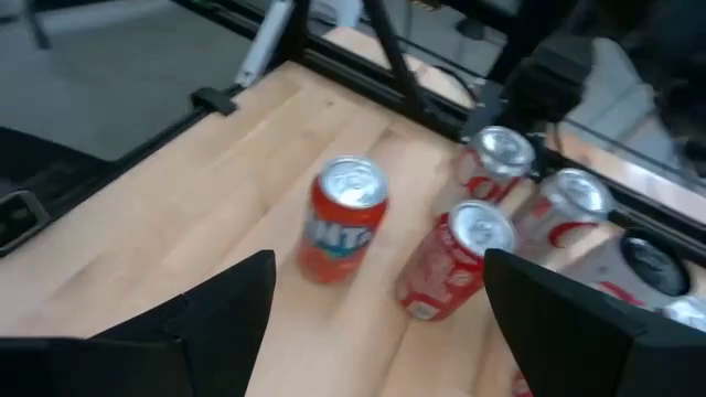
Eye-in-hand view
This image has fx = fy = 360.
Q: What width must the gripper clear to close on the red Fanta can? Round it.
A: Approx. 0.06 meters
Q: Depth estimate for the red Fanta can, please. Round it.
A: Approx. 0.27 meters
